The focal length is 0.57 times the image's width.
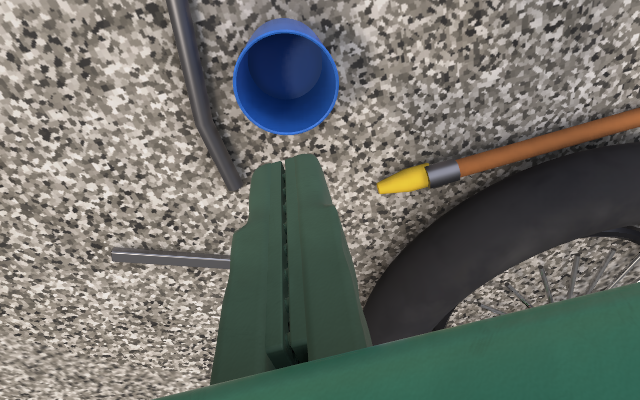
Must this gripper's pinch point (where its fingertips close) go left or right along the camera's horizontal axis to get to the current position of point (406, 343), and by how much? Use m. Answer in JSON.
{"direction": "right", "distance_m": 0.022}

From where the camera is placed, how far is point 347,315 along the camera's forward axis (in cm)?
6.7

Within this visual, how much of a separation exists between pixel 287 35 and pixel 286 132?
0.07 meters

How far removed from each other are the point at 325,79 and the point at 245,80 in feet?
0.17

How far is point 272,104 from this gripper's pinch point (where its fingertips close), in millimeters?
125

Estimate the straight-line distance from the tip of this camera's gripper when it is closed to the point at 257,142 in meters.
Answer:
0.16

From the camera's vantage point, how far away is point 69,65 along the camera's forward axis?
25.2cm

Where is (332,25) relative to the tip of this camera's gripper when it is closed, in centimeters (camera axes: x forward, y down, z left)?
(10.8, -10.2, -2.0)

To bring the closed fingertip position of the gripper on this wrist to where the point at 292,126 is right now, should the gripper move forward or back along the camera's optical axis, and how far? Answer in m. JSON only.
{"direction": "forward", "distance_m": 0.090}

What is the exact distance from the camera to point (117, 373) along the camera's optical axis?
17.57 inches

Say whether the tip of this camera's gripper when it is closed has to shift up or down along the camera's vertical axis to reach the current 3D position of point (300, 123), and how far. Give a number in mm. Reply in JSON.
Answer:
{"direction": "up", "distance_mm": 33}

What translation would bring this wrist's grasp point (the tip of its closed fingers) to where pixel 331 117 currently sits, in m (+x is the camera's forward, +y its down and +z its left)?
(0.145, -0.048, -0.020)

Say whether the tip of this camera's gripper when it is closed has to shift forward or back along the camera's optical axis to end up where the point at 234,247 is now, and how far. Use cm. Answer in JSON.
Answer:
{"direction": "back", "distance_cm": 5.3}

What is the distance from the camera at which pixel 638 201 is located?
0.912 ft

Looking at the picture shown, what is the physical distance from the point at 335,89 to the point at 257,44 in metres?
0.07

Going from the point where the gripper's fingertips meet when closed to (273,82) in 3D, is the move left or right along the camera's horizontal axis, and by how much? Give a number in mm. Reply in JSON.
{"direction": "left", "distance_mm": 21}

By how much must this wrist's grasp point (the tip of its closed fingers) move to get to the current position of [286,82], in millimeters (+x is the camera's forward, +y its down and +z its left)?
(117, -67, 12)

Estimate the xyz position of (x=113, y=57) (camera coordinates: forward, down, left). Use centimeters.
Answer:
(25.2, -9.6, 13.9)

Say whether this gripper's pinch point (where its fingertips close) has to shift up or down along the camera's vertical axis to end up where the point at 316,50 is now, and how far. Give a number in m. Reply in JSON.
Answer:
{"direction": "up", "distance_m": 0.085}

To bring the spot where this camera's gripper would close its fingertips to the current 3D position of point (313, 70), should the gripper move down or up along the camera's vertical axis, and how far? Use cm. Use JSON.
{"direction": "up", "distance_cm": 7.4}
